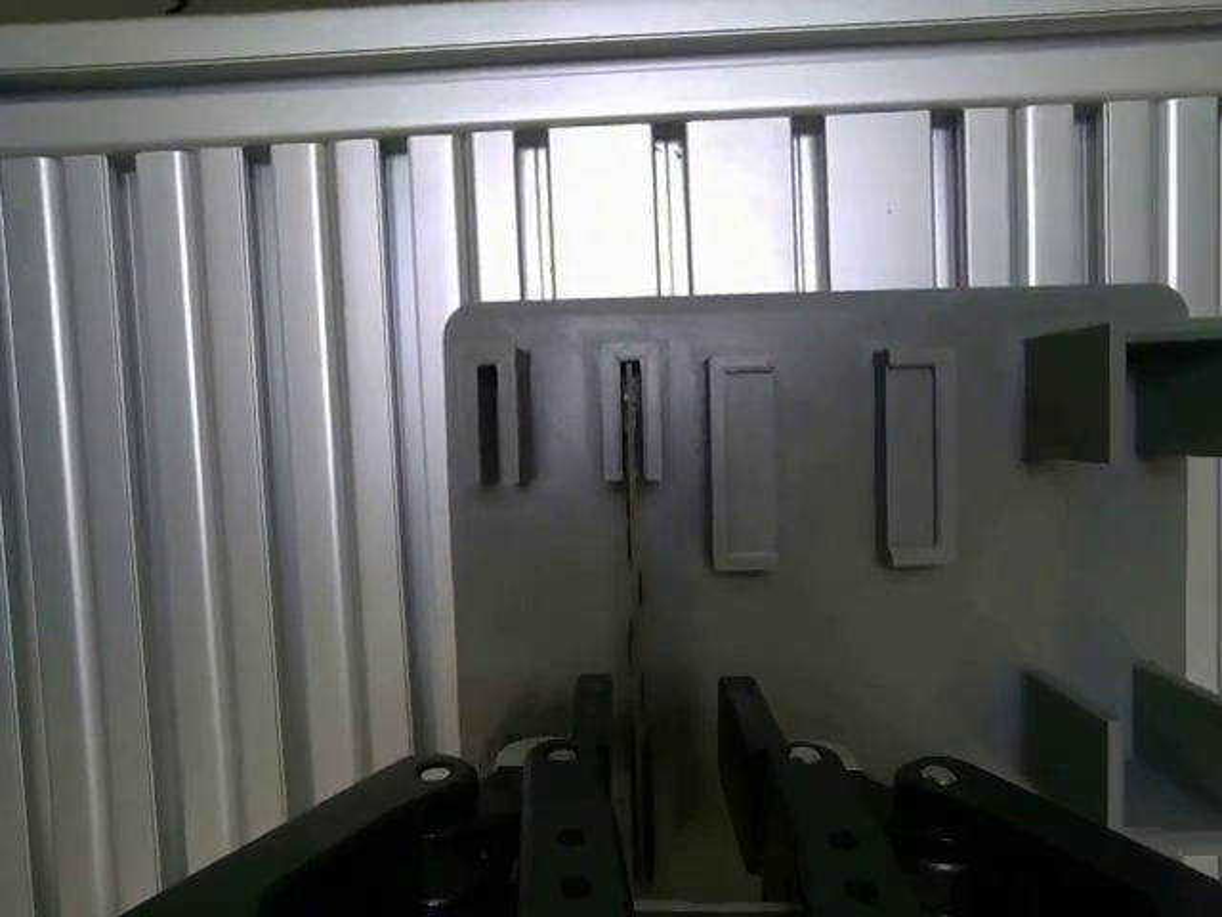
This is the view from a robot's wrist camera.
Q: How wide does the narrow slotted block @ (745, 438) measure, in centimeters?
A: 1.8 centimeters
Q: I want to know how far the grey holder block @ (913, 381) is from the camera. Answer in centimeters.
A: 20.1 centimeters
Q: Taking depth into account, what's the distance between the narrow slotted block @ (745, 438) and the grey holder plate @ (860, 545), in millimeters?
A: 46 millimeters
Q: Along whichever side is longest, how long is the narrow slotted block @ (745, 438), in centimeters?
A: 5.7 centimeters
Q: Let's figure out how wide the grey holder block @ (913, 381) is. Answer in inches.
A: 0.8 inches
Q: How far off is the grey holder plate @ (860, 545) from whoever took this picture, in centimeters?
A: 21.0 centimeters
